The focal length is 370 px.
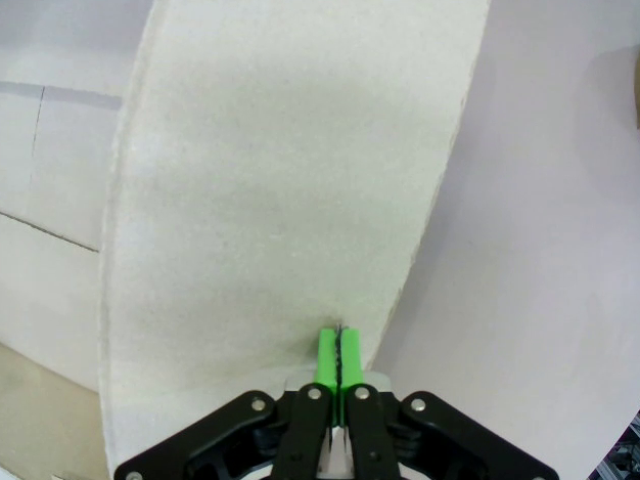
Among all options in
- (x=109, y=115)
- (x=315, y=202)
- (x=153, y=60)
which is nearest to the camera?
(x=153, y=60)

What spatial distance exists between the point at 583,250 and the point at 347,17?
0.22 metres

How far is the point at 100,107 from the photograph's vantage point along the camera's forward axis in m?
0.18

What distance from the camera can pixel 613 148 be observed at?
0.623 ft

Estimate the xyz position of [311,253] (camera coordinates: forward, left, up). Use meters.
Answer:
(0.121, 0.003, -0.004)

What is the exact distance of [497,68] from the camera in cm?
17.9

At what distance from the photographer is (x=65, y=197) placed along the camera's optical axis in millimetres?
195

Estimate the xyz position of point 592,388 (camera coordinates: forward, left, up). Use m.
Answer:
(0.244, -0.247, -0.132)

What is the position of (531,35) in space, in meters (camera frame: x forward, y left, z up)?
(0.173, -0.130, 0.127)

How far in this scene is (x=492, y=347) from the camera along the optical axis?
8.94 inches

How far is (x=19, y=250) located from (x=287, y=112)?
0.782 feet

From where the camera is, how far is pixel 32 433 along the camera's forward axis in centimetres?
25.6

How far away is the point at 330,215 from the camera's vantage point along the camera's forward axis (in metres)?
0.12

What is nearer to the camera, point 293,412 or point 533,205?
point 293,412

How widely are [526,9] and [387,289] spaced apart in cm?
19.4

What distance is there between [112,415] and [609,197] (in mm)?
318

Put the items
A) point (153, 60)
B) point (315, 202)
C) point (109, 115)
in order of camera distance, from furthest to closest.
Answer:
point (109, 115)
point (315, 202)
point (153, 60)

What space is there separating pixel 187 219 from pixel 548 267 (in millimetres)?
223

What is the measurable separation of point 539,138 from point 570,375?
7.68 inches

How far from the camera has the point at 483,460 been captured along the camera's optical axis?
0.07 metres

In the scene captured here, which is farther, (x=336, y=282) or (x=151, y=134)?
(x=336, y=282)

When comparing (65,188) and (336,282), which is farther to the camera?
(65,188)

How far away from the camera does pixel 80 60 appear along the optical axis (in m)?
0.17
